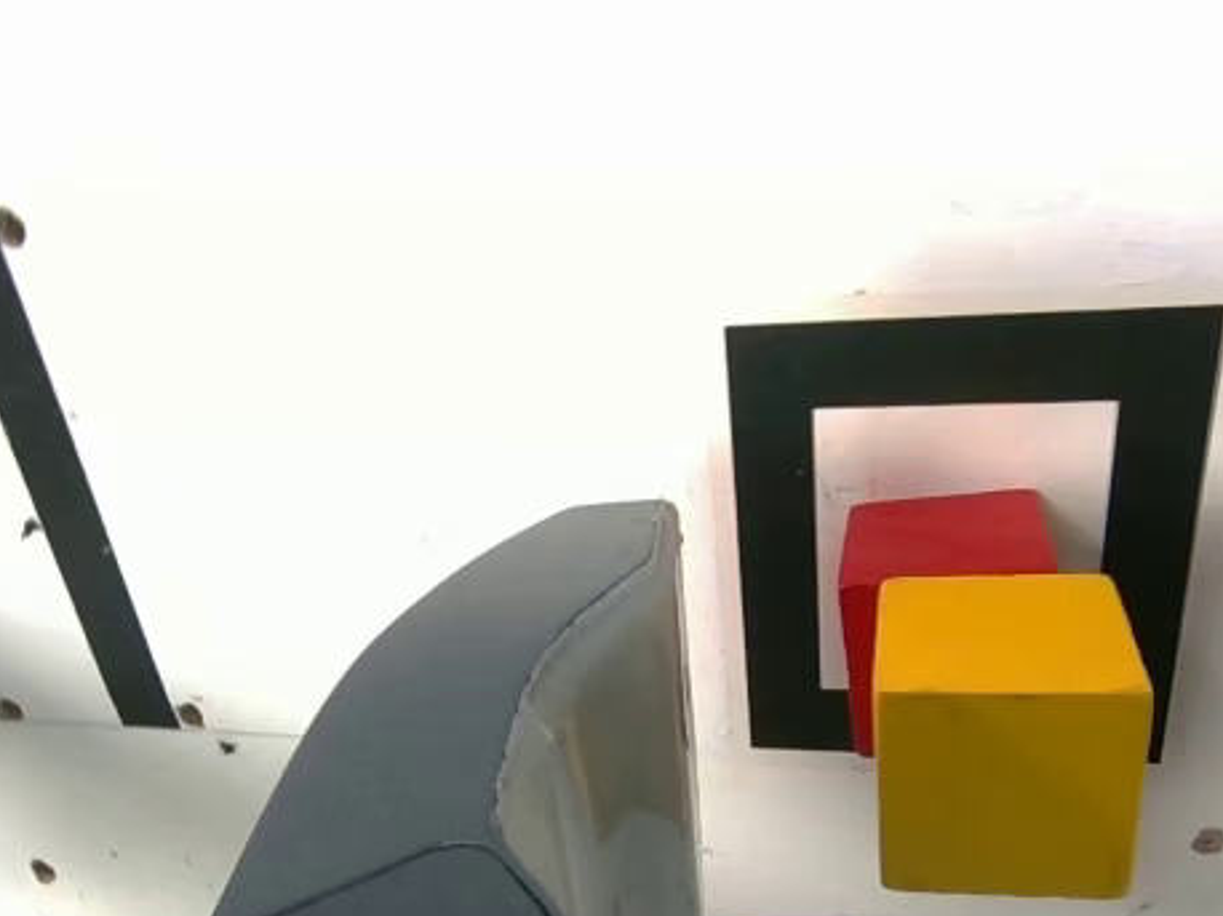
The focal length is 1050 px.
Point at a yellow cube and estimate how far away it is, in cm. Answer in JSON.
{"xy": [1013, 698], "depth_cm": 15.8}
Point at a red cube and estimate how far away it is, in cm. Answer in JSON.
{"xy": [989, 532], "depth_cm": 20.7}
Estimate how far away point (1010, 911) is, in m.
0.274
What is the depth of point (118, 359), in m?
0.253
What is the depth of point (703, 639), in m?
0.256
